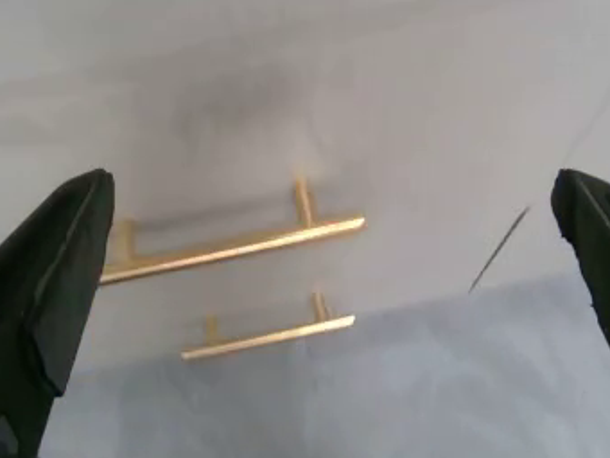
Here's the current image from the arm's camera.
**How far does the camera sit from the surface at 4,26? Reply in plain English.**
The camera's distance to the surface at 4,26 comes out to 7.4 inches.

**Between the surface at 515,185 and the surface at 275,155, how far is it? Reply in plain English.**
From the surface at 275,155 to the surface at 515,185 it is 8.4 inches.

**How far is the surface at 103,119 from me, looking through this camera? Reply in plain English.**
From where the picture was taken, the surface at 103,119 is about 9.6 inches away.

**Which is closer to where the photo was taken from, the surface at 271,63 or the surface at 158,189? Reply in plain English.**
Of the two, the surface at 271,63 and the surface at 158,189, the one nearest the camera is the surface at 271,63.

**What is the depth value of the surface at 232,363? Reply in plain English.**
Along the camera's viewing axis, the surface at 232,363 is 29.1 inches out.

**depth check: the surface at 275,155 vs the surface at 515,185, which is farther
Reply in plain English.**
Between the surface at 275,155 and the surface at 515,185, the more distant from the lens is the surface at 515,185.

